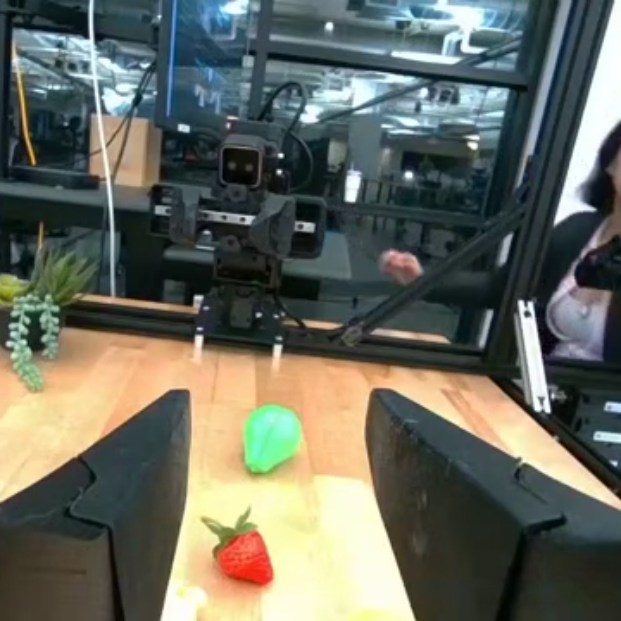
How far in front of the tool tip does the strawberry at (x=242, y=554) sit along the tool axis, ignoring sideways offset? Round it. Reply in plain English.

For the fingertips to be even with the strawberry at (x=242, y=554), the arm must advance 17 centimeters.

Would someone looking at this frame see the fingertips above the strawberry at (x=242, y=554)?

Yes.

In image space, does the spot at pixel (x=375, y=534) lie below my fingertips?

Yes.

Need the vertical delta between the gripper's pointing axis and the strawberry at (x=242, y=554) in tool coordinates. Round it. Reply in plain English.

From the hand camera's perspective, the strawberry at (x=242, y=554) is offset from the gripper centerline by 20 centimeters down.

